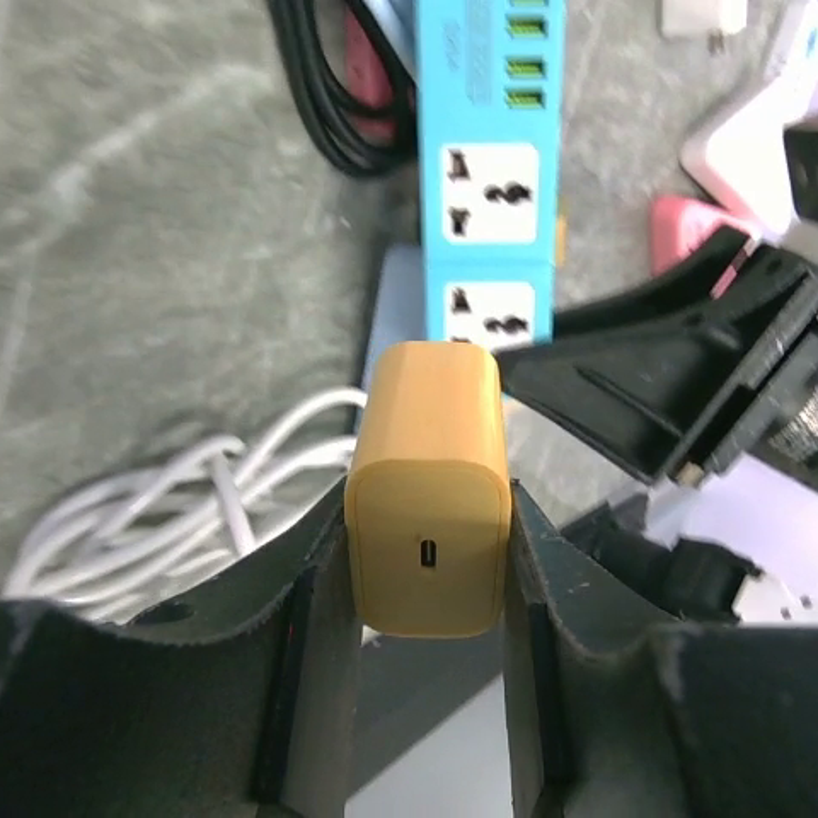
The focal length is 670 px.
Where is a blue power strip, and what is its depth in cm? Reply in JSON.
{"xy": [491, 55], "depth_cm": 22.9}
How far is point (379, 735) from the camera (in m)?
0.45
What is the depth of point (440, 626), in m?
0.12
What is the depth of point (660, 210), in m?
0.55
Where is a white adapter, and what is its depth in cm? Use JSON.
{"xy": [733, 154], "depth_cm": 56.7}
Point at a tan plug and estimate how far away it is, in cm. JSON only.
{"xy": [426, 484], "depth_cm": 11.1}
